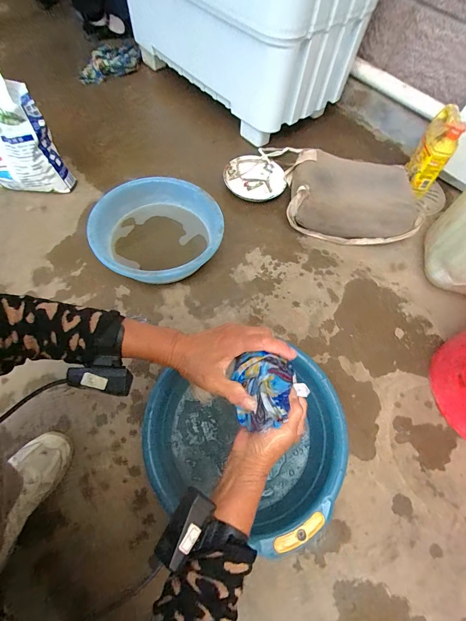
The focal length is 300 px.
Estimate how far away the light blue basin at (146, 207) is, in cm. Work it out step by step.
Endpoints: (85, 230), (224, 230)
True size ≈ 34.7 cm
Apparent size = 224 - 85 = 139 px
Depth = focal length × true size / apparent size = 300 × 34.7 / 139 = 74.9 cm
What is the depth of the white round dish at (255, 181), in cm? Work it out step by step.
Endpoints: (223, 178), (285, 178)
True size ≈ 19.2 cm
Apparent size = 285 - 223 = 62 px
Depth = focal length × true size / apparent size = 300 × 19.2 / 62 = 92.9 cm
